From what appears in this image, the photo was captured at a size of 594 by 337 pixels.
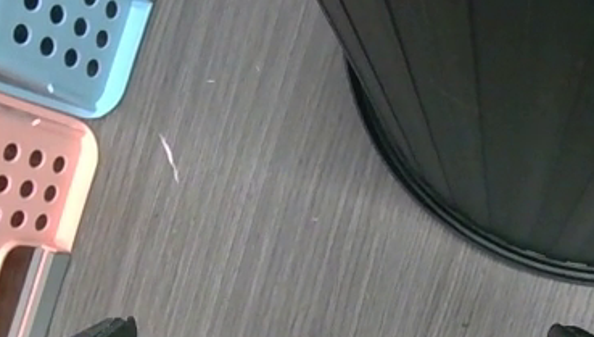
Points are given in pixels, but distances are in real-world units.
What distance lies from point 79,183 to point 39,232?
0.103 feet

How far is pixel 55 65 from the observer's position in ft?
1.08

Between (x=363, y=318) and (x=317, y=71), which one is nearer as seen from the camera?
(x=363, y=318)

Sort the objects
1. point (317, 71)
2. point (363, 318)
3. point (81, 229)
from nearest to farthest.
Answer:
1. point (363, 318)
2. point (317, 71)
3. point (81, 229)

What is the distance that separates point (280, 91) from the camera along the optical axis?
1.099 feet

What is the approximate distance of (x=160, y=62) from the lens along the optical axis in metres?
0.36

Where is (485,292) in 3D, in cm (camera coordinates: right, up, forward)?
(8.2, -5.3, 29.2)

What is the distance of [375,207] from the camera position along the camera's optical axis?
1.025 feet

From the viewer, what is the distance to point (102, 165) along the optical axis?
0.36 m

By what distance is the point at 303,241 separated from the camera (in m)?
0.32

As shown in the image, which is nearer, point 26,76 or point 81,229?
point 26,76

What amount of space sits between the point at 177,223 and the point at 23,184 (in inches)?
2.84

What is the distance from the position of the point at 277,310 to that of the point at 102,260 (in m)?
0.10

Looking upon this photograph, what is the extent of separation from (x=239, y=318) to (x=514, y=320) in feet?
0.41

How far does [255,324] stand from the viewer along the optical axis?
1.056 ft

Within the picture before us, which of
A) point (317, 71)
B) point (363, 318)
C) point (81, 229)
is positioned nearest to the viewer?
point (363, 318)

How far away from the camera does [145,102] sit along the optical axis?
14.03 inches

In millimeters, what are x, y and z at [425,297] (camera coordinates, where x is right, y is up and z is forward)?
(57, -57, 299)

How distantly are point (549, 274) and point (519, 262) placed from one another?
1.4 centimetres

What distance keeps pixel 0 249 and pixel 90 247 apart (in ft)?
0.14

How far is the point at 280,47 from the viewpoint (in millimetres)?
338

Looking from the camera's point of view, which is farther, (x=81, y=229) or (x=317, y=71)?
(x=81, y=229)

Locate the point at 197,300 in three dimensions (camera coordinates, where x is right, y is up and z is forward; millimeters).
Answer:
(-47, -64, 333)
